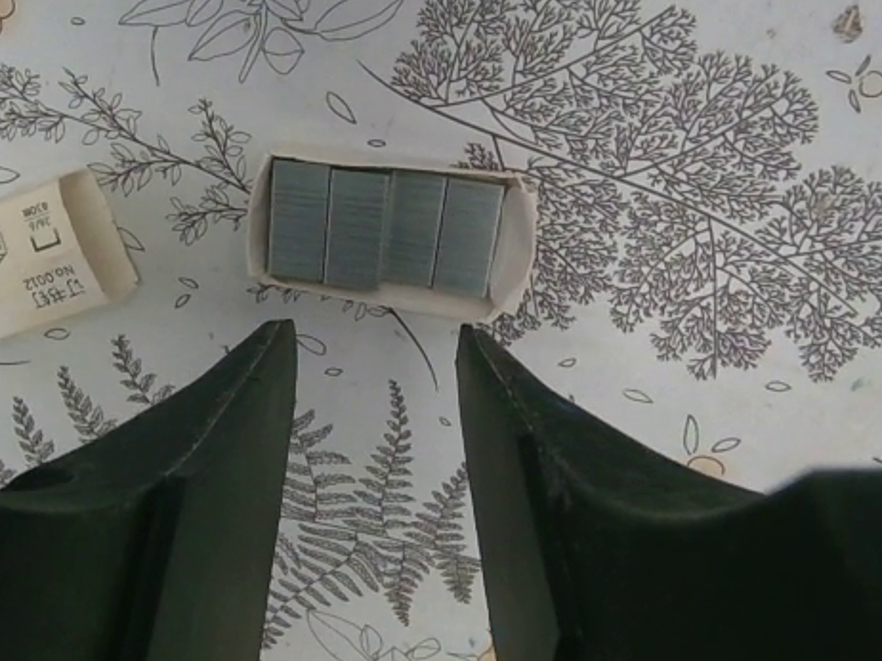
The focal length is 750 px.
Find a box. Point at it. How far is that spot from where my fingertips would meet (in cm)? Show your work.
Where the fingertips would meet: pixel (375, 344), depth ≈ 14.9 cm
Box: pixel (518, 222), depth ≈ 16.3 cm
Forward = object depth − fingertip depth = 16.3 − 14.9 = 1.4 cm
Right of the fingertips ≈ 3.1 cm
Down from the fingertips ≈ -2.5 cm
Total distance = √(forward² + right² + down²) = √(1.4² + 3.1² + (-2.5)²) = 4.2 cm
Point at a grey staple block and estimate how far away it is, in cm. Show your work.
Location: (296, 184)
Edge pixels: (296, 277), (301, 162)
Size in the image = √((301 − 296)² + (277 − 162)²) = 115 px
Actual size ≈ 2.6 cm
Depth = focal length × actual size ÷ size in the image = 750 × 2.6 ÷ 115 = 17.0 cm
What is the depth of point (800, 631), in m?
0.04
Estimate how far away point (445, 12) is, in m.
0.16
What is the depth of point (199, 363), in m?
0.19
